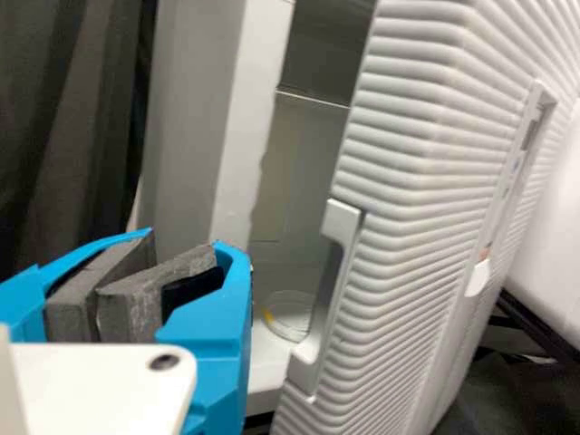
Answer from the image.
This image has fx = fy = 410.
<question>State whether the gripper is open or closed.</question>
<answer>The gripper looks closed or nearly closed.</answer>
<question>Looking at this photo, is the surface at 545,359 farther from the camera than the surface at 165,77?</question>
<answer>Yep</answer>
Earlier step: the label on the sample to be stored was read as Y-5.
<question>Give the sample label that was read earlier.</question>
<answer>Y-5</answer>
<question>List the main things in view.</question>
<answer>Blue gripper with grey pads, white ribbed door, pale cabinet, dark curtain-like fabric</answer>
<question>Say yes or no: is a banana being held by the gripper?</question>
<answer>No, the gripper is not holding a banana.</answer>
